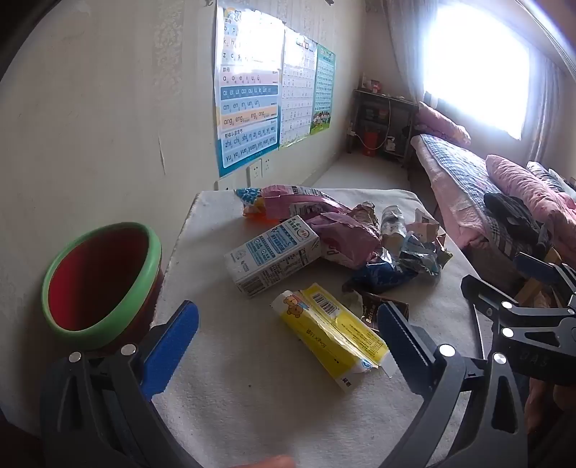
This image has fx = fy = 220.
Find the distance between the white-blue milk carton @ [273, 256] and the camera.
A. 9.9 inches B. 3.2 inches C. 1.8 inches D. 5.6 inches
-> A. 9.9 inches
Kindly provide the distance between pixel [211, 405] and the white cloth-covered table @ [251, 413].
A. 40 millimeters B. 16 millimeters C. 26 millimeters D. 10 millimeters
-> A. 40 millimeters
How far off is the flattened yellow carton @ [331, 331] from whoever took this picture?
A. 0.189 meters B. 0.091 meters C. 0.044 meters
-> A. 0.189 meters
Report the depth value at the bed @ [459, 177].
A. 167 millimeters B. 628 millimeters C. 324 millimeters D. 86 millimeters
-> B. 628 millimeters
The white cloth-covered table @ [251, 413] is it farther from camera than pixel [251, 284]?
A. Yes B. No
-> B. No
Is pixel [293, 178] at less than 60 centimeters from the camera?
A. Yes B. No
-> B. No
